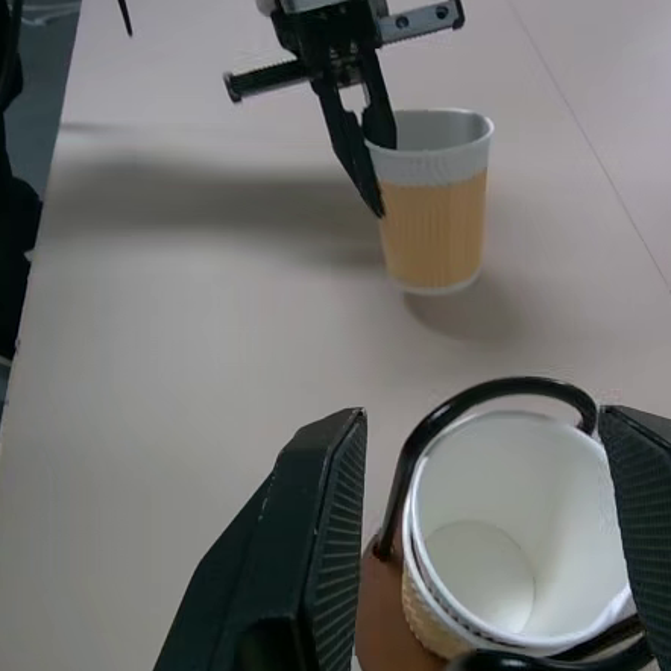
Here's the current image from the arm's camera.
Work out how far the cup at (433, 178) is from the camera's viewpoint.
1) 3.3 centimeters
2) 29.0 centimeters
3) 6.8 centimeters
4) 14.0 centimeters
2
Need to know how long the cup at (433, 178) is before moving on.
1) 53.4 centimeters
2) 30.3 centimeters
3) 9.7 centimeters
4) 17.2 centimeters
3
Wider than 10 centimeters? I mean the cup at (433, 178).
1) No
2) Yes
1
